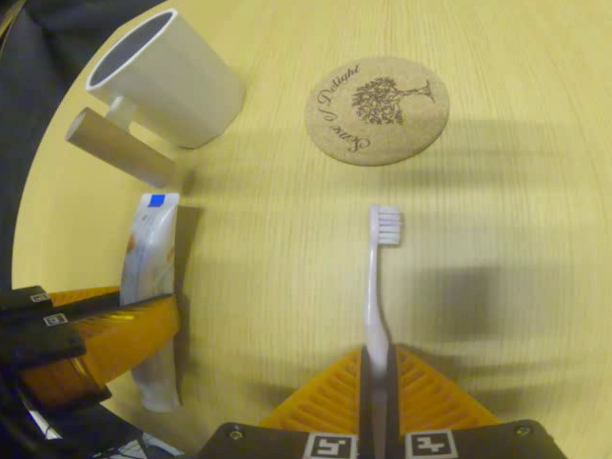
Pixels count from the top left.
Query: For this photo, is point (x=319, y=126) or the toothbrush at (x=378, y=331) closer to the camera?
Result: the toothbrush at (x=378, y=331)
Query: Camera distance of point (x=369, y=29)?
Result: 18.0 centimeters
Query: how far apart the toothbrush at (x=378, y=331) and point (x=369, y=29)
Result: 22.9 centimeters
Query: What's the camera's distance to point (x=539, y=301)?
Result: 10.9 centimeters
Query: Which would the camera see as farther away: point (x=278, y=218) or point (x=469, y=266)?
Result: point (x=278, y=218)
Query: How much is the distance from point (x=278, y=218) to point (x=469, y=266)?
Result: 10.2 centimeters
Query: Report the depth value at point (x=254, y=241).
Result: 16.7 centimeters
